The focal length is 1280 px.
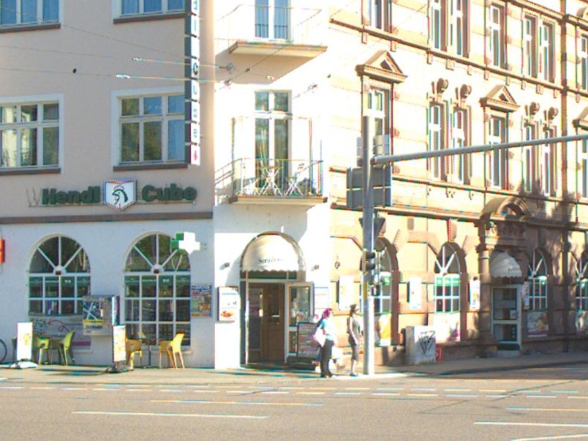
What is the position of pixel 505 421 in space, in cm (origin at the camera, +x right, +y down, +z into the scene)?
(266, 242, 1610)

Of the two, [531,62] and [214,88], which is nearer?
[214,88]

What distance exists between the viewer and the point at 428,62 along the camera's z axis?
39.3 metres

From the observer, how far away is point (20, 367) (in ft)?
108

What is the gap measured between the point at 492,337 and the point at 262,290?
9.09 m

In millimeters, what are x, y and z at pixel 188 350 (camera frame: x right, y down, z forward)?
(-2774, 3255, 33716)

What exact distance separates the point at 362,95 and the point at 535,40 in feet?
38.2

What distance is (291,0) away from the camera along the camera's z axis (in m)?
34.4

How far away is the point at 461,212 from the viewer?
131 ft

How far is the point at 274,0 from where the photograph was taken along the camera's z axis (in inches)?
1350

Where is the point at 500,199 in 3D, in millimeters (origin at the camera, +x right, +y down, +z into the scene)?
(6707, -645, 41837)

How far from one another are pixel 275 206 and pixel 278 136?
6.23 ft

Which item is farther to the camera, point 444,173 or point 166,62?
point 444,173

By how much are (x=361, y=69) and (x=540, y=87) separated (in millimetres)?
11436

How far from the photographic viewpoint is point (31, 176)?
35615 millimetres

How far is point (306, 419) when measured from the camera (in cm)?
1671

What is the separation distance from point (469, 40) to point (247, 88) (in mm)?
10394

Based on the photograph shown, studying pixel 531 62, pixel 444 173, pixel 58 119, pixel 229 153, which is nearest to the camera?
pixel 229 153

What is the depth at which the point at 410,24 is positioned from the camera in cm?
3821

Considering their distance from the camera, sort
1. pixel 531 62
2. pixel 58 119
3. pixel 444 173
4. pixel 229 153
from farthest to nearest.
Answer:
pixel 531 62 > pixel 444 173 > pixel 58 119 > pixel 229 153

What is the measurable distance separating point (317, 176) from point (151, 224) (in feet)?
15.0

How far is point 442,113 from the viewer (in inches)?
1581

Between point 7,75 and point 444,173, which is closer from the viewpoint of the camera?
point 7,75
